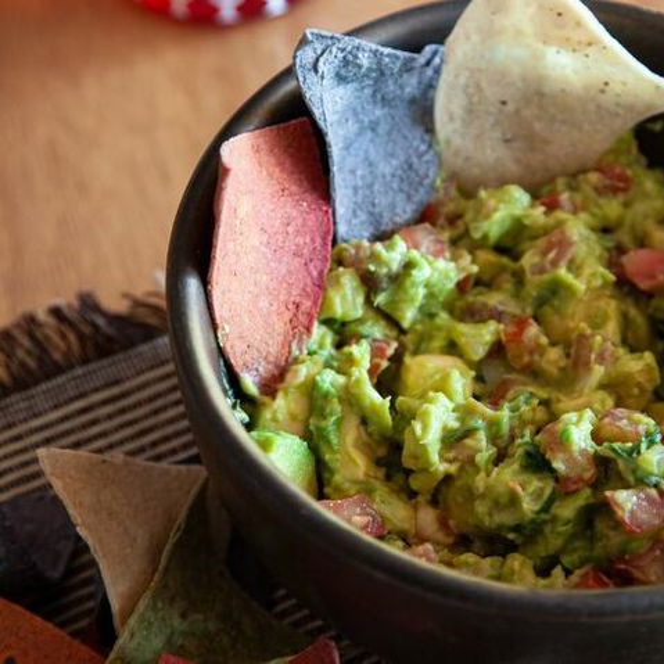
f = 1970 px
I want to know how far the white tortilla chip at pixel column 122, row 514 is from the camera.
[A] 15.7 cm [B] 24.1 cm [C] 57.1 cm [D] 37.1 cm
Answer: D
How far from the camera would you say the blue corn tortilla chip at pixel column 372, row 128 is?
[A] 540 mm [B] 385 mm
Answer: B
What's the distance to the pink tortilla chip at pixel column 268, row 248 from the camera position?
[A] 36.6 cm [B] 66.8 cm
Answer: A
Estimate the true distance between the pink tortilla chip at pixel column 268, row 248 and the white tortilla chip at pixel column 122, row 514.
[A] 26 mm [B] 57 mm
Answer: B
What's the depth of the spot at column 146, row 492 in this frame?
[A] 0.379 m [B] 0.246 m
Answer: A
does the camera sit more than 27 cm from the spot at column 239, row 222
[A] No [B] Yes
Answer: B
